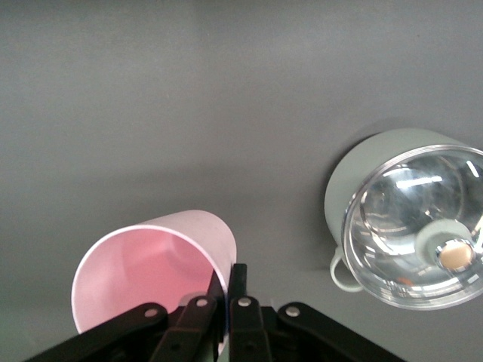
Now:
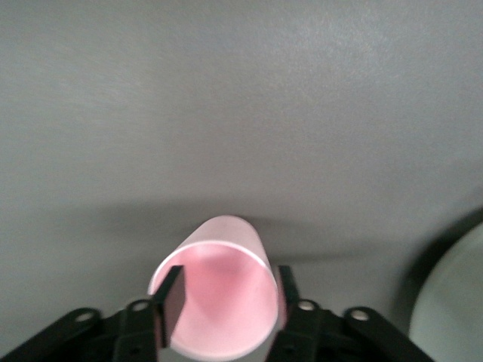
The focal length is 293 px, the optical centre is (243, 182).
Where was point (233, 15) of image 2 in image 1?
[240, 43]
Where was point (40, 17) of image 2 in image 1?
[146, 45]
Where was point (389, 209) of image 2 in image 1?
[317, 139]
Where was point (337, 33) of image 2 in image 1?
[291, 52]
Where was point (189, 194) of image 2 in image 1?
[219, 132]
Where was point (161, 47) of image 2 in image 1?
[205, 59]
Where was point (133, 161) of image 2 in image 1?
[192, 116]
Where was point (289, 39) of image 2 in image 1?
[267, 55]
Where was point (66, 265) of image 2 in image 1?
[158, 169]
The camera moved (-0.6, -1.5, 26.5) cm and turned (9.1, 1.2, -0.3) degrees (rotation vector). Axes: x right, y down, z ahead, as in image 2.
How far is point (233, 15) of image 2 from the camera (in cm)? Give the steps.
In image 1: (240, 43)
Lens distortion: small
Without the rotation = (240, 43) rotated by (-9.1, -1.2, 0.3) degrees = (235, 96)
Disparity in y = 96 − 15 = 81 px
Pixels from centre = 96 − 182 = -86 px
Depth = (focal length × move down − pixels from centre × move ahead) / disparity = (293 × (-1.5) − (-86) × 26.5) / 81 = (-439.5 − (-2279)) / 81 = 1839.5 / 81 = 22.7 cm
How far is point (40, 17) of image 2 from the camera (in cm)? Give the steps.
In image 1: (146, 45)
Lens distortion: small
Without the rotation = (146, 45) rotated by (-9.1, -1.2, 0.3) degrees = (146, 97)
Disparity in x = 146 − 40 = 106 px
Pixels from centre = 146 − 243 = -97 px
Depth = (focal length × move right − pixels from centre × move ahead) / disparity = (293 × (-0.6) − (-97) × 26.5) / 106 = (-175.8 − (-2570.5)) / 106 = 2394.7 / 106 = 22.6 cm
